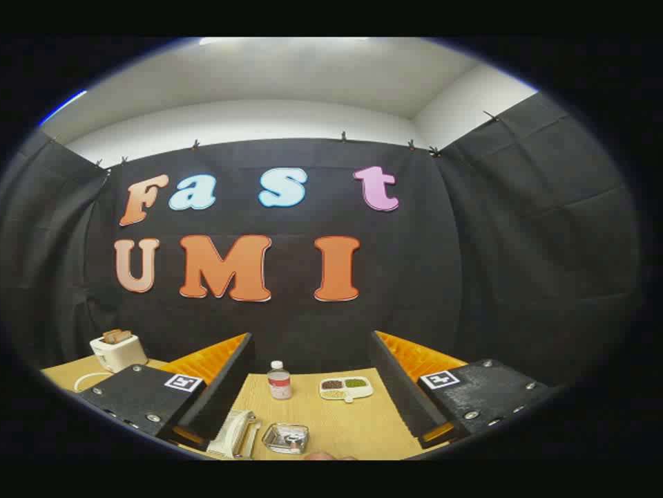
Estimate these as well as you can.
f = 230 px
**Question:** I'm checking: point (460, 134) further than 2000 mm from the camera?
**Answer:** no

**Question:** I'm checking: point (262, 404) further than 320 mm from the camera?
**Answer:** yes

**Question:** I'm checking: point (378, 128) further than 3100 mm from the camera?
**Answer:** no

